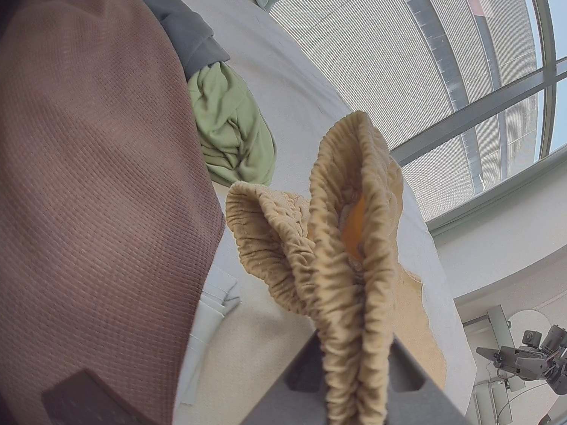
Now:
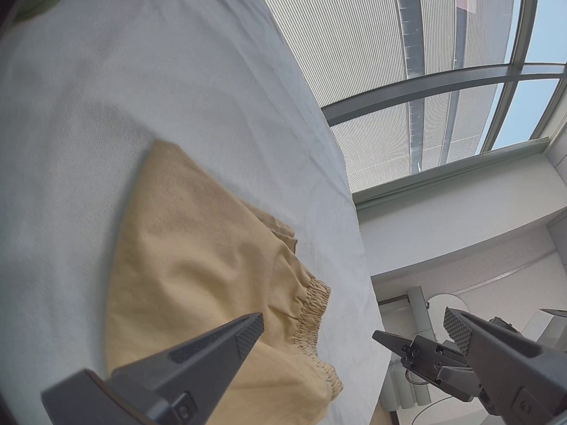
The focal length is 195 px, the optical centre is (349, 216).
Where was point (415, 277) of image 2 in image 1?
[495, 296]
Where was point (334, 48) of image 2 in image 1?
[389, 101]
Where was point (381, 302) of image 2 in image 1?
[465, 324]
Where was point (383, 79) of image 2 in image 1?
[435, 117]
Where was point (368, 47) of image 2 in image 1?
[417, 93]
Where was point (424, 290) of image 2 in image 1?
[504, 308]
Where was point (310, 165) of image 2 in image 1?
[404, 219]
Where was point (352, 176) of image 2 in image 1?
[422, 207]
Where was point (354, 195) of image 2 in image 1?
[426, 224]
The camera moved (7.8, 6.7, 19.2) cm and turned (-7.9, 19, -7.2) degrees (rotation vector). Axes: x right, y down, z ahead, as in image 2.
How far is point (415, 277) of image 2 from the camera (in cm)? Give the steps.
In image 1: (495, 296)
Lens distortion: too large to triangulate
Depth by eye ≈ 246.3 cm
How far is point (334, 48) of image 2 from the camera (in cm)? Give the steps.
In image 1: (389, 101)
Lens distortion: too large to triangulate
Depth by eye ≈ 91.8 cm
